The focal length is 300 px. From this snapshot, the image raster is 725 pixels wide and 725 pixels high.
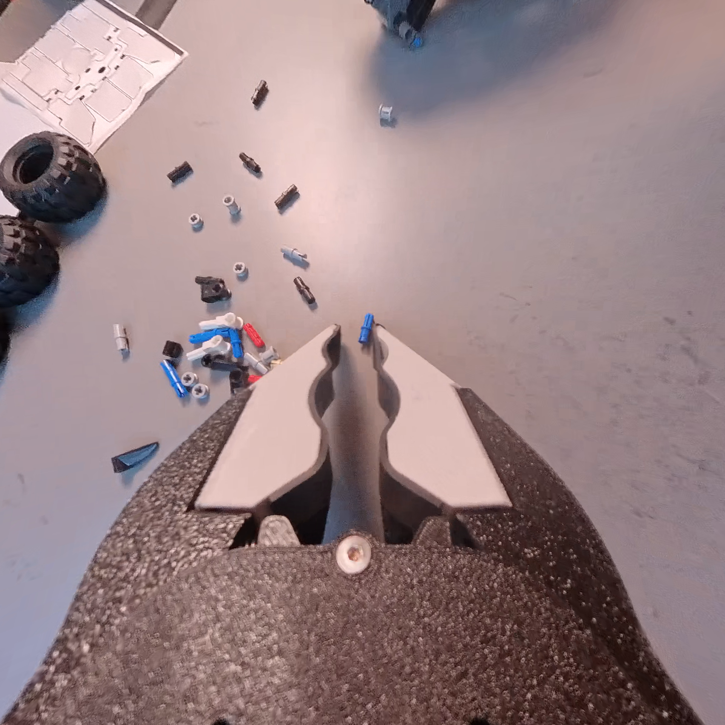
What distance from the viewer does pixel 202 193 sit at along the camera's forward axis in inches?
7.64

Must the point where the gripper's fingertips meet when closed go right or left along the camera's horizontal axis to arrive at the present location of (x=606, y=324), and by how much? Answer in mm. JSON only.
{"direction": "right", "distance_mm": 113}

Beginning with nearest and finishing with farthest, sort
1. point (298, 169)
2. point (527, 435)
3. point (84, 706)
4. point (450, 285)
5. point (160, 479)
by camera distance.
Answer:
point (84, 706)
point (160, 479)
point (527, 435)
point (450, 285)
point (298, 169)

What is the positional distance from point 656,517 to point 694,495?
0.057 feet

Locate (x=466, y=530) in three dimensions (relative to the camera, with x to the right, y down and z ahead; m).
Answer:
(0.021, 0.033, 0.060)

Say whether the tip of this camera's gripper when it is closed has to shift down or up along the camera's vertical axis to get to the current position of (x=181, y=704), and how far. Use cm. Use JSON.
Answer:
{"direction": "down", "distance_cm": 5.7}

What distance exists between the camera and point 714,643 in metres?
0.110

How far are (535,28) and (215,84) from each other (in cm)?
21.1

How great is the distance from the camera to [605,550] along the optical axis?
0.186ft

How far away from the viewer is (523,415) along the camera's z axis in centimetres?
13.7

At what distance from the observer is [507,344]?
146 mm

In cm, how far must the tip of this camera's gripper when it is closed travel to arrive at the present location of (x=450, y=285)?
5.2

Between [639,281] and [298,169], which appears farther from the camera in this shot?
[298,169]

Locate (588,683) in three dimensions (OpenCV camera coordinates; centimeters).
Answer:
(2.9, 4.2, 4.0)

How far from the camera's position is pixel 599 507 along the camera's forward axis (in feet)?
0.409

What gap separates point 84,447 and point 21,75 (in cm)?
29.9

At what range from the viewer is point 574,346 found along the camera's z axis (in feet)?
0.462

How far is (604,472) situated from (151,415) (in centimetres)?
21.9

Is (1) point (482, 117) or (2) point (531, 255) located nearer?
(2) point (531, 255)

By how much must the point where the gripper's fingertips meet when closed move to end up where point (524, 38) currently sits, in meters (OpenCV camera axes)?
(0.098, -0.182, 0.031)

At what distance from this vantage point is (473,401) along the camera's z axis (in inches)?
3.63

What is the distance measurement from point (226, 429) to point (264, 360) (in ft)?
0.259

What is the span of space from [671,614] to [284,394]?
0.164 meters

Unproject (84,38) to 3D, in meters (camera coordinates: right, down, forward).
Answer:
(-0.218, -0.254, 0.238)

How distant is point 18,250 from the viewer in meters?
0.176

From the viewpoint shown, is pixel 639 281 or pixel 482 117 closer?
pixel 639 281

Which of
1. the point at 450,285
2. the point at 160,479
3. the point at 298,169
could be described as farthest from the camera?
the point at 298,169
